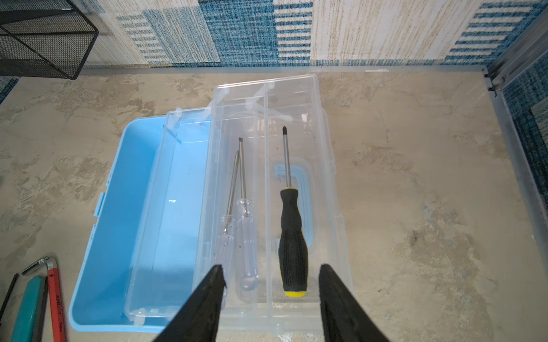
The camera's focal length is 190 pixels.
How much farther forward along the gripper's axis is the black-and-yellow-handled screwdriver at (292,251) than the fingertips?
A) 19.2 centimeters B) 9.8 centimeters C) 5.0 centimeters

C

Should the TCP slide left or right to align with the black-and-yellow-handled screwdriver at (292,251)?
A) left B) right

B

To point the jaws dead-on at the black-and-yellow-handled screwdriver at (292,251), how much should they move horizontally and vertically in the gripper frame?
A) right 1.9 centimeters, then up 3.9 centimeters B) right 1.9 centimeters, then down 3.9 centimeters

B

